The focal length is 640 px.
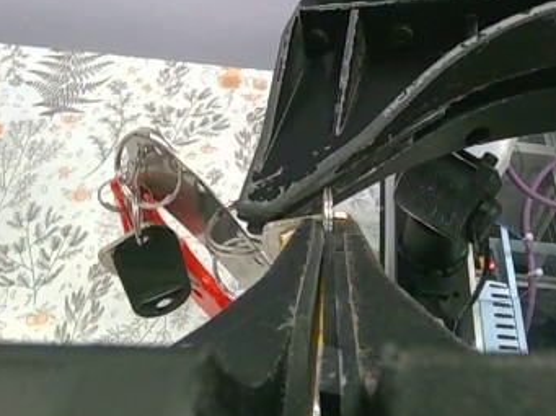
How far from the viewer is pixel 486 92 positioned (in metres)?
0.198

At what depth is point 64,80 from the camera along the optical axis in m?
0.784

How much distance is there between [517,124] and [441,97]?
34mm

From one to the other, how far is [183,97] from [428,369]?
76.1cm

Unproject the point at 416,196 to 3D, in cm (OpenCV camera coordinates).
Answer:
(11.7, -1.0, 52.6)

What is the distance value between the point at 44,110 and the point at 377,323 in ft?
2.402

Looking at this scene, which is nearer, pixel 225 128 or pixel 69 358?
pixel 69 358

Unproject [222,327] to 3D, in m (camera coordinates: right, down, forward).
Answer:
(-0.007, 0.016, 0.087)

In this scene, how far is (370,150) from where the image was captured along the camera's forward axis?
187 mm

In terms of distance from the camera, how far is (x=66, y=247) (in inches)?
24.75

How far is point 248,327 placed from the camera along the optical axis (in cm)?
8.6

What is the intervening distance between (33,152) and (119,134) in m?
0.091

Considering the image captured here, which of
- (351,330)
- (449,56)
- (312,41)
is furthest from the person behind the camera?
(312,41)

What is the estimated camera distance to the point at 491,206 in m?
0.514

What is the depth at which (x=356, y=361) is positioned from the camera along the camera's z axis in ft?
0.232

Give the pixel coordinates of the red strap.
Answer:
[199,265]

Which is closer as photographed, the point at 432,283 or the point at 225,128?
the point at 432,283

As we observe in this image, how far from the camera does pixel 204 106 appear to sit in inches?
29.98
